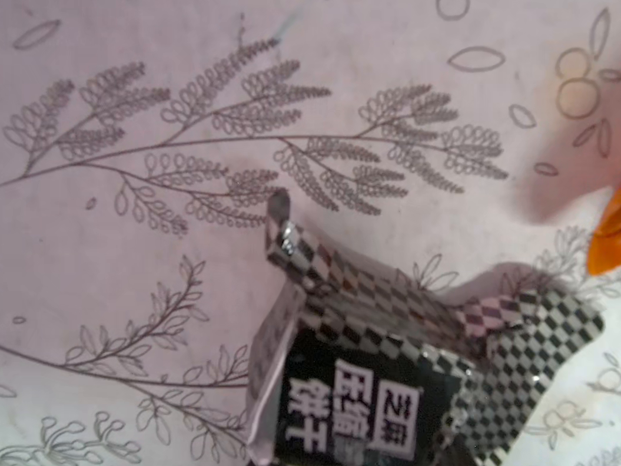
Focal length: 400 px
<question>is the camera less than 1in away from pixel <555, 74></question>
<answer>No.</answer>
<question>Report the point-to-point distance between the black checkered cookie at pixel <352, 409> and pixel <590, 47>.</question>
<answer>3.1in.</answer>
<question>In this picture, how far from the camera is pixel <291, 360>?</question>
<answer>2.8in.</answer>
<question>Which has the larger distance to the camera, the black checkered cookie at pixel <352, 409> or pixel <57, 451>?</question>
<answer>Pixel <57, 451>.</answer>
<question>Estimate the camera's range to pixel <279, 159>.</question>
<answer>3.3in.</answer>
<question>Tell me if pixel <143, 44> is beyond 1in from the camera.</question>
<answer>Yes.</answer>
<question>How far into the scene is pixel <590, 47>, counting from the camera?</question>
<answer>2.7in.</answer>
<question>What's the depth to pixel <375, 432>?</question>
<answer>2.9in.</answer>
